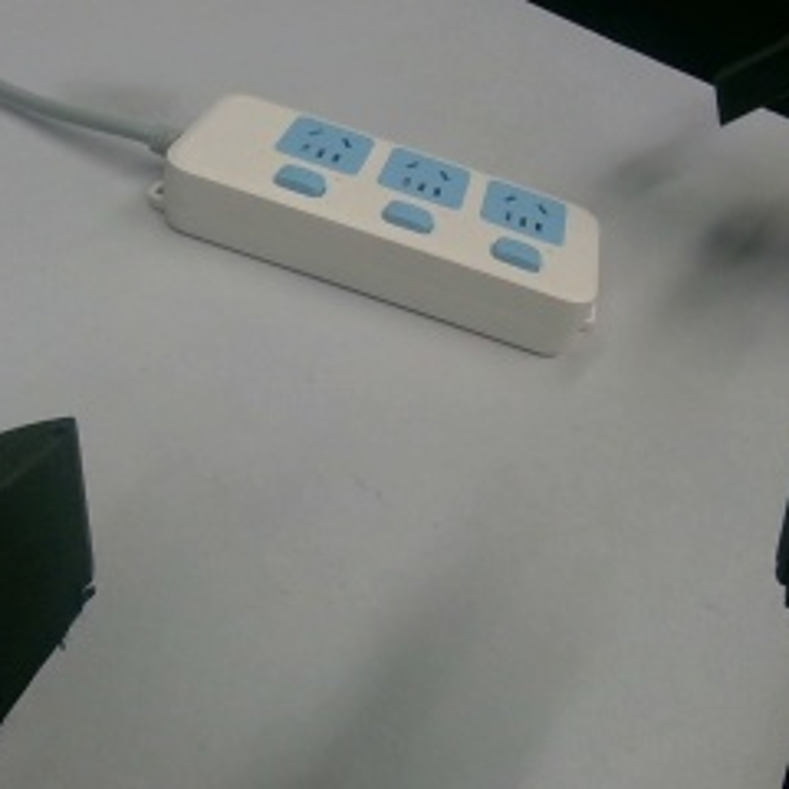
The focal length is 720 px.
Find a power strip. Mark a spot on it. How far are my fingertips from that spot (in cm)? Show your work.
Where the fingertips would meet: at (429, 442), depth ~ 11.4 cm
Power strip: at (313, 195), depth ~ 26.1 cm
Ahead = object depth - fingertip depth = 26.1 - 11.4 = 14.7 cm
Right of the fingertips ~ -3.0 cm
Down from the fingertips ~ -8.1 cm
Distance = sqrt(ahead**2 + right**2 + down**2) = sqrt(14.7**2 + (-3.0)**2 + (-8.1)**2) = 17.0 cm
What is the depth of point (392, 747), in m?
0.168
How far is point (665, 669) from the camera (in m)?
0.196
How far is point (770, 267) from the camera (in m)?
0.358
